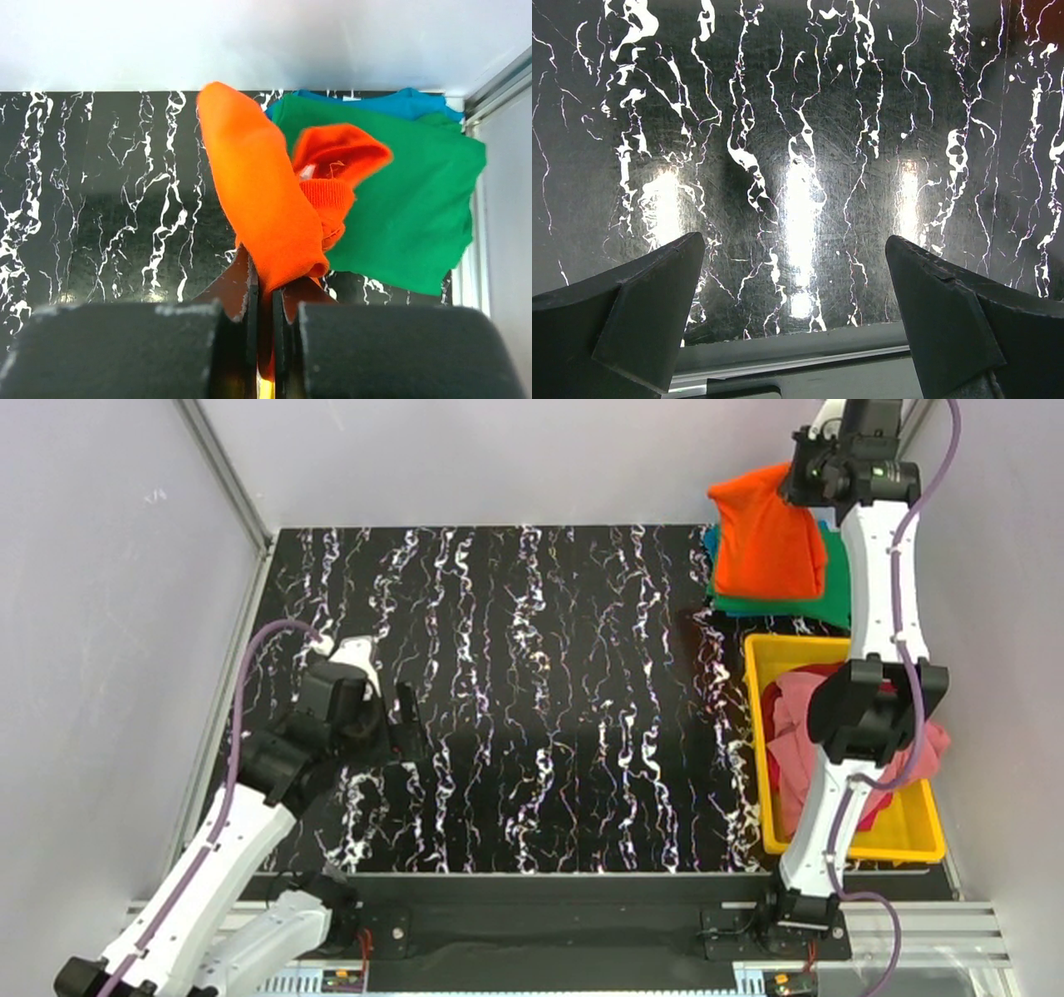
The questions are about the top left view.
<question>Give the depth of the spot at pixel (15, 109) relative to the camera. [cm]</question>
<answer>48.9 centimeters</answer>
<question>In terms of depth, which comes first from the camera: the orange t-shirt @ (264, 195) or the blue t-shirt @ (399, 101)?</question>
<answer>the orange t-shirt</answer>
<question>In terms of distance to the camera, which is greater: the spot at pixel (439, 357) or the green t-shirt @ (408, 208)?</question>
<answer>the green t-shirt @ (408, 208)</answer>
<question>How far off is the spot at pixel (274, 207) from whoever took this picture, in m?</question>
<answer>0.100 meters</answer>
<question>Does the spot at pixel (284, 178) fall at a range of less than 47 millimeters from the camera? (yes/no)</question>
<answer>no</answer>
